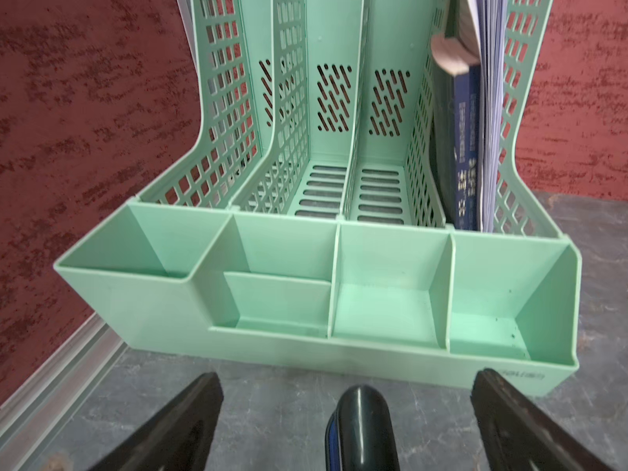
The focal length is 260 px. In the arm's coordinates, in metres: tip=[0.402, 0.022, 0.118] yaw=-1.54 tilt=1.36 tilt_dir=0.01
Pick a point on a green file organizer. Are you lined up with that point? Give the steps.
Green file organizer: at (259, 351)
Going straight down, the gripper lands at: (342, 432)
Error right in the image ≈ -0.059 m
Error up in the image ≈ 0.056 m
Image right, in the arm's axes = (cos(yaw), sin(yaw)) = (cos(-1.54), sin(-1.54)) = (0.031, -1.000)
Image up, in the arm's axes = (-sin(yaw), cos(yaw)) = (1.000, 0.031)
Move = error right × image right + error up × image up = -0.059 × (0.031, -1.000) + 0.056 × (1.000, 0.031) = (0.054, 0.061) m
Goal = tip + move = (0.402, 0.022) + (0.054, 0.061) = (0.456, 0.083) m
Distance to move = √(0.054² + 0.061²) = 0.081 m
Lined up (within 0.02 m)? 0.081 ≥ 0.02, so no
